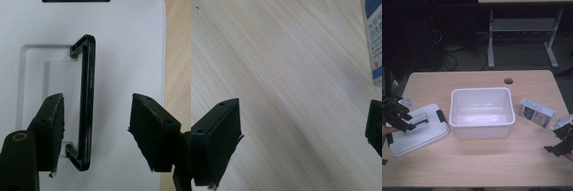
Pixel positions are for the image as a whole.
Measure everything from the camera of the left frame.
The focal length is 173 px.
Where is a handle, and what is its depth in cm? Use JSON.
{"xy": [87, 99], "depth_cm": 12.8}
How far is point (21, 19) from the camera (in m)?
0.177
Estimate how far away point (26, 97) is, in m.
0.179
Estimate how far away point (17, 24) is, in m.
0.177
